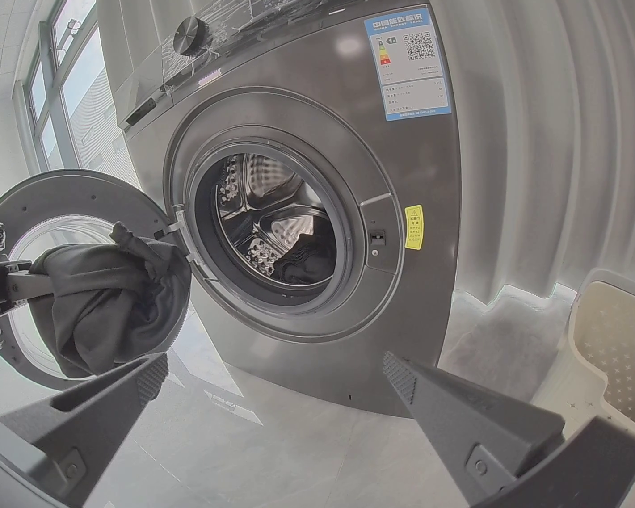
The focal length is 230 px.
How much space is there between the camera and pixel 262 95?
0.800 feet

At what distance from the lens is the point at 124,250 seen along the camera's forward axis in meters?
0.16

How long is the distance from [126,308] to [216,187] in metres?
0.32

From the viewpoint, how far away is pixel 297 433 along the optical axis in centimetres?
48.5

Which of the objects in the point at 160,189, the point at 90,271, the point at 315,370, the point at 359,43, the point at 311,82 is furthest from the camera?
the point at 315,370

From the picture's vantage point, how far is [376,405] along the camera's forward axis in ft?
1.57

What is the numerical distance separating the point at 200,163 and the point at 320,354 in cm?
42.2

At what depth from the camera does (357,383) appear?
1.493 feet

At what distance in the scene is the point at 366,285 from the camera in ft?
1.10

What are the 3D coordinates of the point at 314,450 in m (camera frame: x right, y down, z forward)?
(0.012, 0.447, 0.444)

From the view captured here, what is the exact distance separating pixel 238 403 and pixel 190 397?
16.7 centimetres

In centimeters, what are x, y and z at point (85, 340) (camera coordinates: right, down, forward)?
(-18.5, 7.7, 12.5)

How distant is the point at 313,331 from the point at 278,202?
0.39 meters

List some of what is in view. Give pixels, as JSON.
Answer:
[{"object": "large window", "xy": [73, 91]}]

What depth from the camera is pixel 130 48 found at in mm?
552

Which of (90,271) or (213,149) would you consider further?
(213,149)

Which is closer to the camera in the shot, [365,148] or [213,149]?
[365,148]

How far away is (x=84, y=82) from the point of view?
978mm
